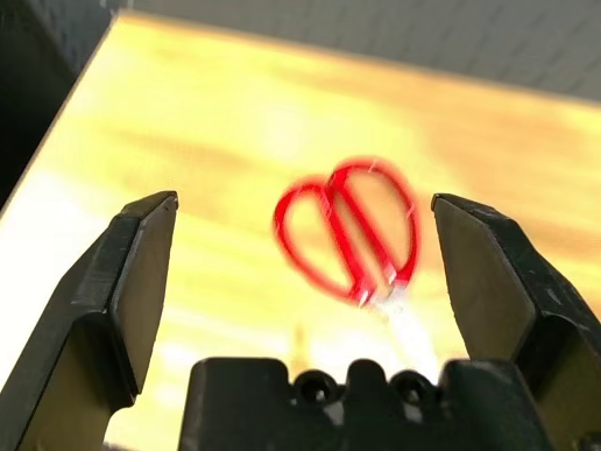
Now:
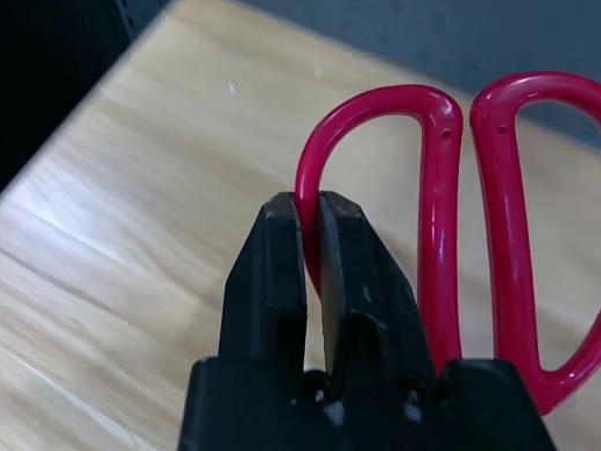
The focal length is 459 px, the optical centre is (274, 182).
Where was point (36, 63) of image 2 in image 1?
out of view
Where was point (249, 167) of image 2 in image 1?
[201, 139]
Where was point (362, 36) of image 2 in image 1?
[264, 20]
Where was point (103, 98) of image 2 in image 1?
[72, 116]
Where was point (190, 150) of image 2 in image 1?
[152, 138]
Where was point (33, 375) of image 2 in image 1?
hidden
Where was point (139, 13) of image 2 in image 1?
[81, 46]
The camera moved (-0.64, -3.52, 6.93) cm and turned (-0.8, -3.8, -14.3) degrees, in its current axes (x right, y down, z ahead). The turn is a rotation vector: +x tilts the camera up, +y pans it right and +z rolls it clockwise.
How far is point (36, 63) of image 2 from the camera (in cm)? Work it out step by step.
Same point in image 1: out of view, so can't triangulate
Depth ≈ 54.7 cm
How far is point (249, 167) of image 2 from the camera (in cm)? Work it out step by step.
Same point in image 1: (201, 139)
Lens distortion: small
With the camera's turn undone = (201, 139) rotated by (0.8, 3.8, 14.3) degrees = (245, 120)
Parallax in y = 120 − 167 = -47 px
Pixels from centre = 120 − 182 = -62 px
Depth = (focal length × move down − pixels from centre × move ahead) / parallax = (459 × (-3.52) − (-62) × 6.93) / (-47) = (-1615.68 − (-429.66)) / (-47) = -1186.02 / (-47) = 25.2 cm
